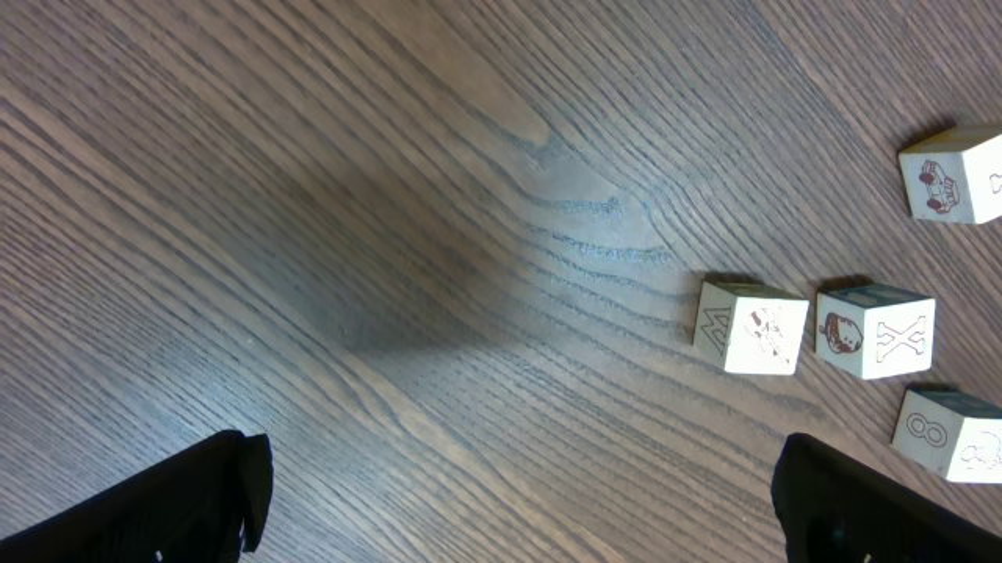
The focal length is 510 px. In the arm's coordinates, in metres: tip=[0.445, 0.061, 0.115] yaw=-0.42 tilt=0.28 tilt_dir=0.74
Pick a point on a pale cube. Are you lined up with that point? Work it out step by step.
Pale cube: pixel (951, 164)
Going straight down, the gripper lands at: (468, 305)
Error right in the picture ≈ 0.184 m
Error up in the picture ≈ 0.060 m
Picture right, in the arm's axes = (cos(yaw), sin(yaw)) = (cos(-0.42), sin(-0.42)) = (0.913, -0.408)
Picture up, in the arm's axes = (-sin(yaw), cos(yaw)) = (0.408, 0.913)
Move = error right × picture right + error up × picture up = 0.184 × (0.913, -0.408) + 0.060 × (0.408, 0.913) = (0.192, -0.020) m
New position = tip + move = (0.445, 0.061) + (0.192, -0.020) = (0.637, 0.041) m
Length of the move = √(0.192² + (-0.020)²) = 0.193 m
Lined up (within 0.02 m)? 0.193 ≥ 0.02, so no
